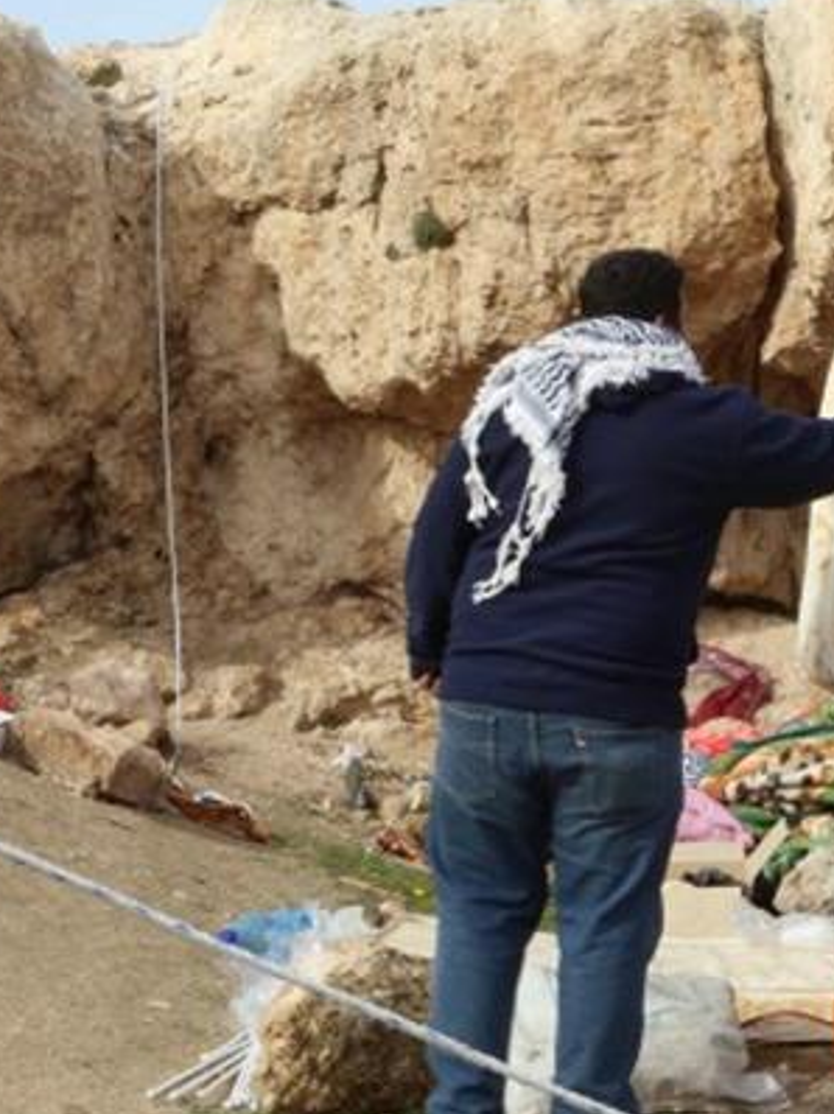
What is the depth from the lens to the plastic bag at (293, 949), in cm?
638.3
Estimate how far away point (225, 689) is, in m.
10.617
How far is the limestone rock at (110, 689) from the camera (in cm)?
972.7
